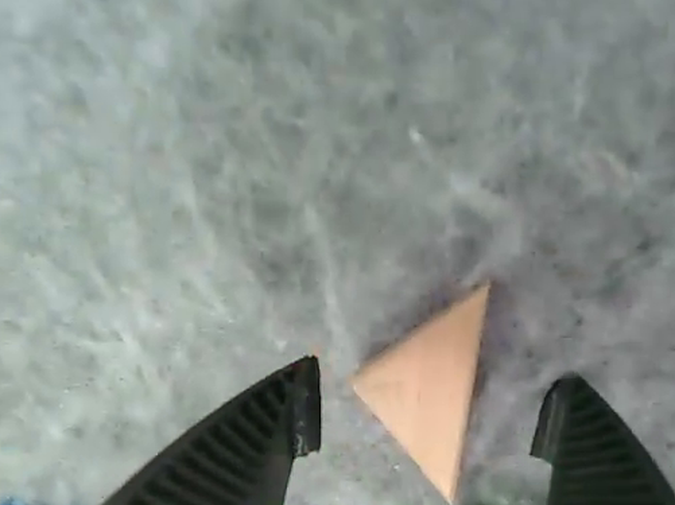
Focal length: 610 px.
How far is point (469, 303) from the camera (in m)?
0.120
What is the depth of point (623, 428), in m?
0.103
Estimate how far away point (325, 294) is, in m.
0.132
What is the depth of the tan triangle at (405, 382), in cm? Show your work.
True size ~ 2.5 cm
Endpoints: (355, 374), (472, 393)
Size in pixels = sqrt((472 - 355)**2 + (393 - 374)**2) = 119 px
Depth = focal length * true size / size in pixels = 610 * 2.5 / 119 = 12.8 cm
